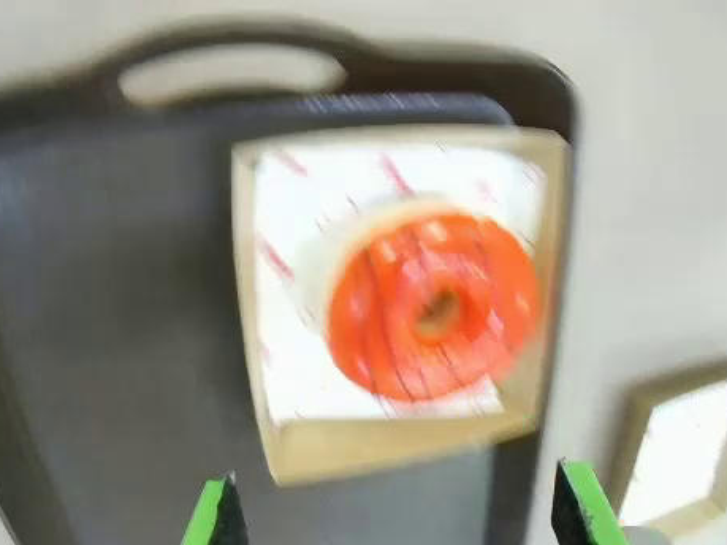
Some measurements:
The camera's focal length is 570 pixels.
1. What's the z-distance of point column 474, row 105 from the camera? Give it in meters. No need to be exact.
0.25 meters.
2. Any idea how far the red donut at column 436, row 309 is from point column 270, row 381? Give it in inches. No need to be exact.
3 inches.
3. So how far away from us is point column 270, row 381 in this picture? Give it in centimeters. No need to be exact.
26 centimeters.
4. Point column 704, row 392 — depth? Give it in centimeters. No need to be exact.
34 centimeters.
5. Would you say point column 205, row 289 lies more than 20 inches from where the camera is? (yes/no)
No.
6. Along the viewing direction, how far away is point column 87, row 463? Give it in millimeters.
257 millimeters.
